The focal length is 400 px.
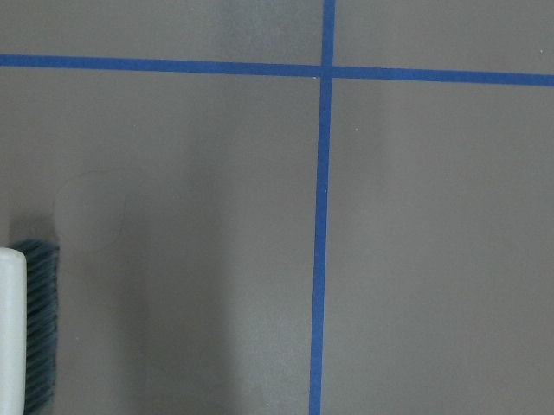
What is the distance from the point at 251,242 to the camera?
0.341 metres

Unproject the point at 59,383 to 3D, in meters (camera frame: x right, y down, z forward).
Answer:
(-0.187, 0.151, 0.340)

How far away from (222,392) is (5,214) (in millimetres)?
238

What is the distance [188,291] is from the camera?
341 millimetres

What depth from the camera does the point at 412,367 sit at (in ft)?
1.133

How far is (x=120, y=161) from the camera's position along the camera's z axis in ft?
1.108

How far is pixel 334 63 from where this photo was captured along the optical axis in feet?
1.113

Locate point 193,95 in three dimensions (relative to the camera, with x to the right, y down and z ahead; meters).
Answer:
(-0.071, -0.094, 0.338)

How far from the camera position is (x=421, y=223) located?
34.3 centimetres

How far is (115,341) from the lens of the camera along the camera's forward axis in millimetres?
340

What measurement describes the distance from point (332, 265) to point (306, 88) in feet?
0.501

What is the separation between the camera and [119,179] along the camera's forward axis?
338 mm

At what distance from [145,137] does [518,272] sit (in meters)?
0.340

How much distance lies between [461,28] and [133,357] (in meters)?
0.397

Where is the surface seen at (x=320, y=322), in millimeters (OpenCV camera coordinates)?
(37, 100, 343)

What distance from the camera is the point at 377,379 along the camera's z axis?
345 millimetres

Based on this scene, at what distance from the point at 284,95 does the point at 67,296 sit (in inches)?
9.85

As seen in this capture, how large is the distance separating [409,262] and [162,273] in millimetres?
212
